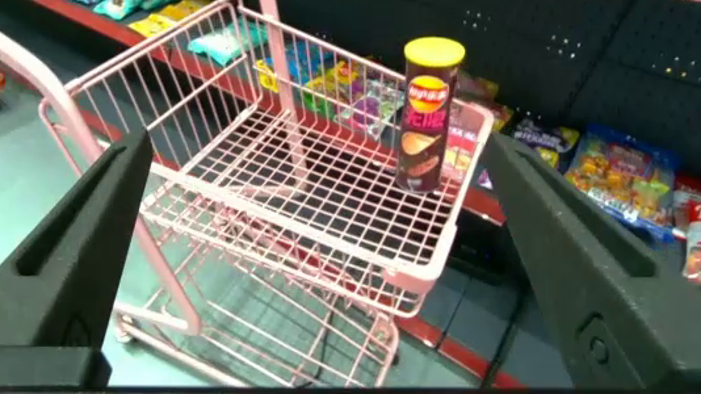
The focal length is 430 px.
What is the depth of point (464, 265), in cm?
107.9
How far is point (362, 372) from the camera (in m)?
0.976
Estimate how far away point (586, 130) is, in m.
0.843
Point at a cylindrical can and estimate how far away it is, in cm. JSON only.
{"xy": [433, 53], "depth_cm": 50.0}
